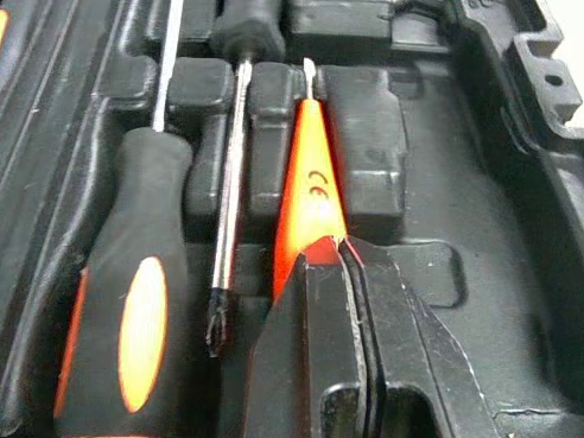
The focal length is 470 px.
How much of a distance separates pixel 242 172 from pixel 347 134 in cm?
2.9

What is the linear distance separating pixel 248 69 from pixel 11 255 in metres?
0.078

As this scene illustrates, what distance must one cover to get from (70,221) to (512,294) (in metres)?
0.106

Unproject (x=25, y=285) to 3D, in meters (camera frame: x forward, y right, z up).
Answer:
(0.094, -0.054, -0.013)

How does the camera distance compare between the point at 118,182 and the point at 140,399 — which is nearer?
the point at 140,399

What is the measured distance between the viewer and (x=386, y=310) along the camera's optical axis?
6.7 centimetres

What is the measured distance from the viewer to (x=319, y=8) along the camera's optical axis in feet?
0.484

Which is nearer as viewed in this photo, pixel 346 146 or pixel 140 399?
pixel 140 399

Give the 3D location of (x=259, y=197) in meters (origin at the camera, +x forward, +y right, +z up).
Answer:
(0.113, -0.008, 0.005)

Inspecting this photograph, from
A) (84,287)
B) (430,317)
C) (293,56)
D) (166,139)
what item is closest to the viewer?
(430,317)

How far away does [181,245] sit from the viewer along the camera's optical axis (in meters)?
0.101

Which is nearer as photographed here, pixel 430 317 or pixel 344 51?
pixel 430 317

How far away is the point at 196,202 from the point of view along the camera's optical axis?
0.113 metres

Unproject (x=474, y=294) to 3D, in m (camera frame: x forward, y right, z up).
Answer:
(0.114, 0.045, -0.019)

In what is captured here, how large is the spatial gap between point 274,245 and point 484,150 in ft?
0.236

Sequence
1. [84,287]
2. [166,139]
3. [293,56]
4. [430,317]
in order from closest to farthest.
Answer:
[430,317] < [84,287] < [166,139] < [293,56]

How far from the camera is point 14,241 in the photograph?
9.7cm

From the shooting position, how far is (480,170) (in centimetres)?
13.7

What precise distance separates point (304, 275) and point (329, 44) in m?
0.096

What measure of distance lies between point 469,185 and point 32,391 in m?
0.117

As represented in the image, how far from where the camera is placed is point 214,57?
14.2cm

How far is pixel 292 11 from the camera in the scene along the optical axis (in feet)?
0.481

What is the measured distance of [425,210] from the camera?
127 mm
